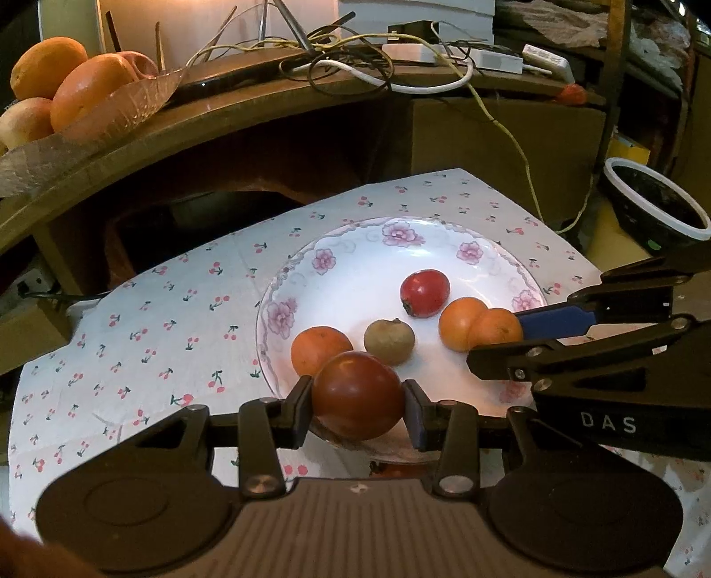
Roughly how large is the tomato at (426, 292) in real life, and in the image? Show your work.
Actual size ≈ 3.4 cm
Edges: (401, 301), (450, 285)
Apparent size = √((450 − 401)² + (301 − 285)²) = 52 px
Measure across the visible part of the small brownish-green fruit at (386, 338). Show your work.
Actual size ≈ 2.9 cm
Edges: (367, 328), (411, 352)
Apparent size = √((411 − 367)² + (352 − 328)²) = 50 px
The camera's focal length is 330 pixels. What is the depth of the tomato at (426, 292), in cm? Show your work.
Distance from the camera = focal length × actual size / apparent size = 330 × 3.4 / 52 = 21.6 cm
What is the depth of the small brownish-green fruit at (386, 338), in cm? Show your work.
Distance from the camera = focal length × actual size / apparent size = 330 × 2.9 / 50 = 19.1 cm
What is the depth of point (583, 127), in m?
0.40
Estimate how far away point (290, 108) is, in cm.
24.5
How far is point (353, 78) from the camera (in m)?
0.26
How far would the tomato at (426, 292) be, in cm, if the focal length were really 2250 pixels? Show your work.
Distance from the camera = focal length × actual size / apparent size = 2250 × 3.4 / 52 = 147.1 cm
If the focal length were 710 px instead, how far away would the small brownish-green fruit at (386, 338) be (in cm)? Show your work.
Distance from the camera = focal length × actual size / apparent size = 710 × 2.9 / 50 = 41.2 cm
